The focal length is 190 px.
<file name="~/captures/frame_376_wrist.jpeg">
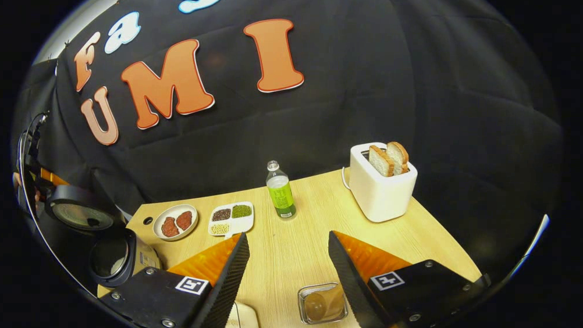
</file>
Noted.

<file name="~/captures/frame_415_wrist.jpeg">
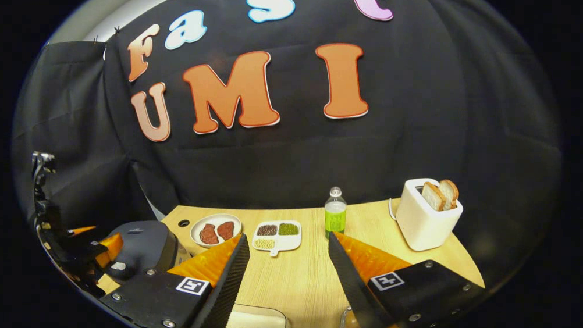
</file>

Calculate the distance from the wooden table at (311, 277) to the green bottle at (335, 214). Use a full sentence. Going straight from the wooden table at (311, 277) to the green bottle at (335, 214) covers 21.4 cm.
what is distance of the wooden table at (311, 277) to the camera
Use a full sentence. The picture puts the wooden table at (311, 277) at a depth of 40.8 cm.
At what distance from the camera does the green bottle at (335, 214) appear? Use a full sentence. The z-distance from the camera to the green bottle at (335, 214) is 48.3 cm.
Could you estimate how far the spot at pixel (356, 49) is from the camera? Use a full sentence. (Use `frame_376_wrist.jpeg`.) From the lens, the spot at pixel (356, 49) is about 53.0 cm away.
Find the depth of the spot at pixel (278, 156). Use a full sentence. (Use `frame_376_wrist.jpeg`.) Looking through the camera, the spot at pixel (278, 156) is about 72.4 cm away.
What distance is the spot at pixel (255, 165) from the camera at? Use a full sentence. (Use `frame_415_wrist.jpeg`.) By my estimate, the spot at pixel (255, 165) is 73.3 cm from the camera.
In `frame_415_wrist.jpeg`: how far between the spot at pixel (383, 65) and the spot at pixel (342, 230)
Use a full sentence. The segment joining the spot at pixel (383, 65) and the spot at pixel (342, 230) has a length of 64.6 cm.
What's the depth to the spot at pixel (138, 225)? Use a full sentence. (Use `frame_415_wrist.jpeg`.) Measured from the camera, the spot at pixel (138, 225) is 37.5 cm away.
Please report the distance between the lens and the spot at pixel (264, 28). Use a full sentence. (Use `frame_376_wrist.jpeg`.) From where the picture was taken, the spot at pixel (264, 28) is about 46.0 cm away.
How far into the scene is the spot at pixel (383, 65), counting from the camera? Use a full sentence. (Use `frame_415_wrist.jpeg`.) Along the camera's viewing axis, the spot at pixel (383, 65) is 52.3 cm out.
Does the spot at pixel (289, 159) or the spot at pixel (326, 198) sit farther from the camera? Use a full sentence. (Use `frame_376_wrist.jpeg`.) In terms of distance to the camera, between the spot at pixel (289, 159) and the spot at pixel (326, 198) the larger belongs to the spot at pixel (289, 159).
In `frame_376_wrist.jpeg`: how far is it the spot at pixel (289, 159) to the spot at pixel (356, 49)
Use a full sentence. A straight line from the spot at pixel (289, 159) to the spot at pixel (356, 49) would be 55.6 cm long.
